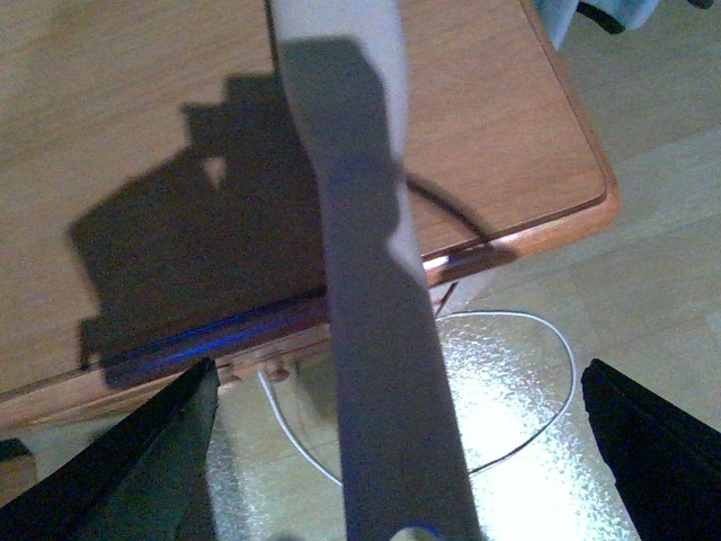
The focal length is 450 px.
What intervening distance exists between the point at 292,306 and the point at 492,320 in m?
0.565

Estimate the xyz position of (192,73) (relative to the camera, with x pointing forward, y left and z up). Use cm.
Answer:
(18.9, 7.1, 8.6)

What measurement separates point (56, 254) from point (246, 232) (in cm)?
8.1

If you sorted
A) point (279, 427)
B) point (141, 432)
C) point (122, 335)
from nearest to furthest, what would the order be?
point (141, 432), point (122, 335), point (279, 427)

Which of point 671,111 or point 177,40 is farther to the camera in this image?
point 671,111

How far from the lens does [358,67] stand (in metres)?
0.140

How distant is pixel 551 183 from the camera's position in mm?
163

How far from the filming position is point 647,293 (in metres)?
0.670

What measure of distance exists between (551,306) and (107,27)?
650 millimetres

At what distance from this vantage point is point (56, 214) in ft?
0.609

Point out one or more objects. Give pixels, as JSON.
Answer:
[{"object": "brush", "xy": [361, 225]}]

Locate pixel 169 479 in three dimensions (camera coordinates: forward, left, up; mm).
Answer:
(80, 35, -37)

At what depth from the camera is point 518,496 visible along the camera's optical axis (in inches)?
24.61

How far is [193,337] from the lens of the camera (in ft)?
0.554

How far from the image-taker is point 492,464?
2.084 ft

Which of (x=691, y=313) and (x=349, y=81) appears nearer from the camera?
(x=349, y=81)

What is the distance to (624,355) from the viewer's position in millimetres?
653

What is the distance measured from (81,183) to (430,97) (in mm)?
148
